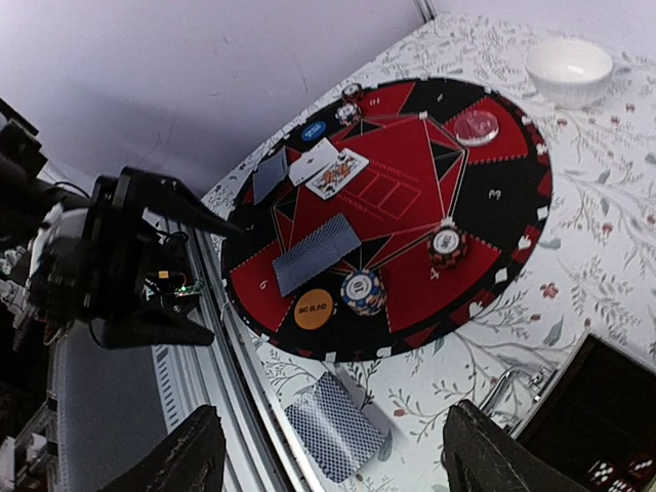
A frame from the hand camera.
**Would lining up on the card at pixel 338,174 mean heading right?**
Yes.

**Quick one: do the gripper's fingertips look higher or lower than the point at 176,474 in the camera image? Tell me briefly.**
The gripper's fingertips are higher in the camera image.

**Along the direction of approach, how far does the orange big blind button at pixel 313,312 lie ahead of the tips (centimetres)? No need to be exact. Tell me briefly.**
25 centimeters in the pointing direction.

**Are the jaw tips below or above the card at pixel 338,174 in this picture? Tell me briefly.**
In the picture, the jaw tips are below the card at pixel 338,174.

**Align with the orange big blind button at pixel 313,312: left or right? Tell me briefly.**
Left.

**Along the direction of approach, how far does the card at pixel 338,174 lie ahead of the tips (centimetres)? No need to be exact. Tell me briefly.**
Roughly 43 centimeters.

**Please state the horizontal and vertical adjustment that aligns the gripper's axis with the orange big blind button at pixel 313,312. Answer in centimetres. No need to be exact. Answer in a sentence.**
Move 2 centimeters left and 14 centimeters down.

